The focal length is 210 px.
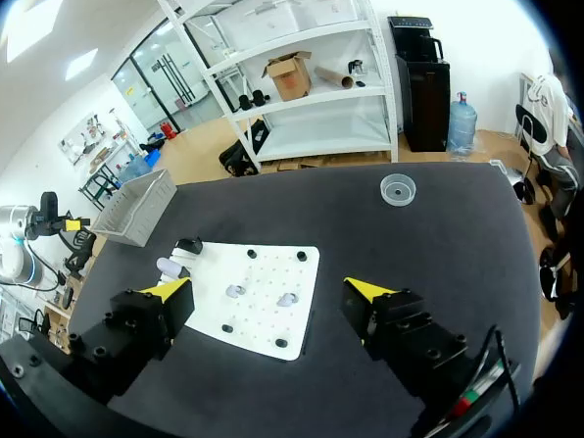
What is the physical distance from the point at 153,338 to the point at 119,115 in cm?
510.5

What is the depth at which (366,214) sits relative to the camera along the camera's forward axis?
0.31 meters

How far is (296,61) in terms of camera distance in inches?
37.90

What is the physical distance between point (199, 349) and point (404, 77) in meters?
1.71

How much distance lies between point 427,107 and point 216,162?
2158 mm

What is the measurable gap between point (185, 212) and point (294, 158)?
1.34 metres

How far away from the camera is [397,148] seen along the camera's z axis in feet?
4.12

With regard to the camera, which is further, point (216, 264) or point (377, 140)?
point (377, 140)

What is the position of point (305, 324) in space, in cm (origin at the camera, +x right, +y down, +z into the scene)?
(1.8, 12.9, 23.0)

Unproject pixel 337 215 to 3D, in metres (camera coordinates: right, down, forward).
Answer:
(0.072, -0.006, 0.324)

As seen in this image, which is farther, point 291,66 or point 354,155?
point 354,155

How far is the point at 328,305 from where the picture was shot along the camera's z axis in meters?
0.24

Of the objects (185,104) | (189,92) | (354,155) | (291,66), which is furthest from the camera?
(185,104)

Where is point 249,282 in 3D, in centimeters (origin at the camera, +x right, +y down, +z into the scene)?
(-6.1, 9.4, 28.9)

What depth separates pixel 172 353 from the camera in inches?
9.61

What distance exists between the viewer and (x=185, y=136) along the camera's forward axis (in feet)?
11.11

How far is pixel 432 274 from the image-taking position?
0.21 m

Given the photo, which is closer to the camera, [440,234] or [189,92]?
[440,234]

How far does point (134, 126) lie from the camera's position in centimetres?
330.8

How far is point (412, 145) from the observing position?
132.7cm

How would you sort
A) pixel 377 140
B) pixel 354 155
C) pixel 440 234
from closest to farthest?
pixel 440 234 → pixel 377 140 → pixel 354 155

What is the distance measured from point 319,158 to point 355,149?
320 millimetres

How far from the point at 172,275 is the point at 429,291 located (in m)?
0.38
